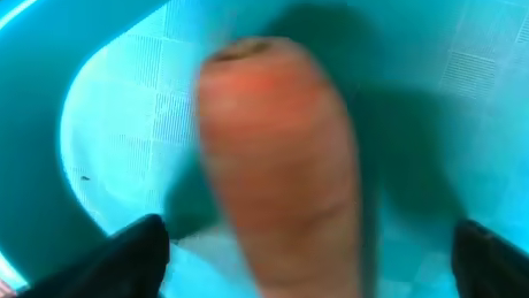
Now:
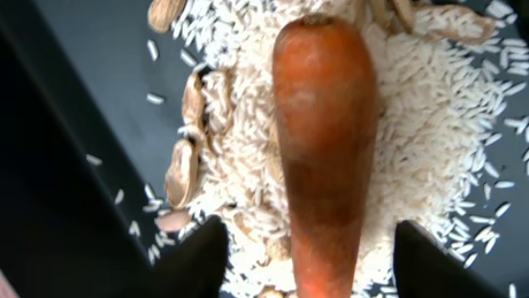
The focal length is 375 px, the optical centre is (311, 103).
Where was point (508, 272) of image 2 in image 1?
out of view
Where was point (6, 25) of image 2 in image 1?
out of view
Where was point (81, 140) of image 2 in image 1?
out of view
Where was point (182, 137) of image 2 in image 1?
out of view
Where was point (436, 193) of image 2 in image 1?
out of view
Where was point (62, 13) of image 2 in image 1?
out of view
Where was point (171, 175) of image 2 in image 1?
out of view
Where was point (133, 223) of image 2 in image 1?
out of view
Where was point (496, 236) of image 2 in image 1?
out of view
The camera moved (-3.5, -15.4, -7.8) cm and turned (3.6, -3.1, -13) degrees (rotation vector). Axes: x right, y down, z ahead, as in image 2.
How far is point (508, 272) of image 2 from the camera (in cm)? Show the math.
In image 1: out of view, so can't triangulate
Depth ~ 13.6 cm
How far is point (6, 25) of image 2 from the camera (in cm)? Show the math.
In image 1: out of view, so can't triangulate
Depth ~ 14.1 cm
